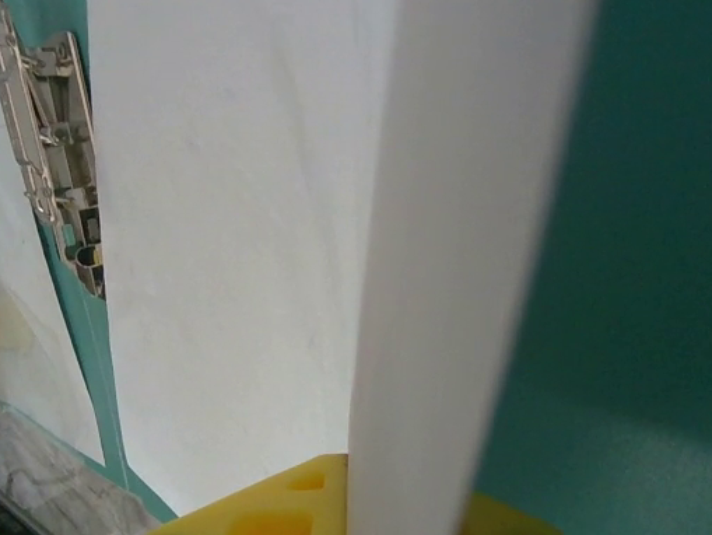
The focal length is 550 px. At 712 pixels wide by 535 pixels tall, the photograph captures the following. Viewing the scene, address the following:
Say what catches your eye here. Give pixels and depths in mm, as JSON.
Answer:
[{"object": "clip", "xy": [53, 133], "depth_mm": 195}, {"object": "teal cover", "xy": [648, 214], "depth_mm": 91}]

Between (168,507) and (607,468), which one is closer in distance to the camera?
(607,468)

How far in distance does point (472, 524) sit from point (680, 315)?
53 mm

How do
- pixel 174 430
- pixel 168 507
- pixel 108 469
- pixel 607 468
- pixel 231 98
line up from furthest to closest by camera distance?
1. pixel 108 469
2. pixel 168 507
3. pixel 174 430
4. pixel 231 98
5. pixel 607 468

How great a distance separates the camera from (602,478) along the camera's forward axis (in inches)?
4.32

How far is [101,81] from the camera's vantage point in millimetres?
179

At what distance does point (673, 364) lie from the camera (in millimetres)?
95

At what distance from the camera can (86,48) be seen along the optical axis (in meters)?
0.18

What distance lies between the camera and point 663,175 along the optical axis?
3.44 inches

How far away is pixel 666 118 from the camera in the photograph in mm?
85

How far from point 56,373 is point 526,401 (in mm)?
263

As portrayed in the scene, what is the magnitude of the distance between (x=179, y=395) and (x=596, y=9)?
17.6 centimetres

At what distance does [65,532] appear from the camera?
0.37m

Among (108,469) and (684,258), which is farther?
(108,469)

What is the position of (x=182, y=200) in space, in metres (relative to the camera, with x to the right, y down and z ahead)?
(-0.054, -0.021, 0.169)

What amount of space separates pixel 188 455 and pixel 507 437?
142mm

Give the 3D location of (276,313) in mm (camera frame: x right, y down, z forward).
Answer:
(-23, 13, 155)

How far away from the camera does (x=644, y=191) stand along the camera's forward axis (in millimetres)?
90
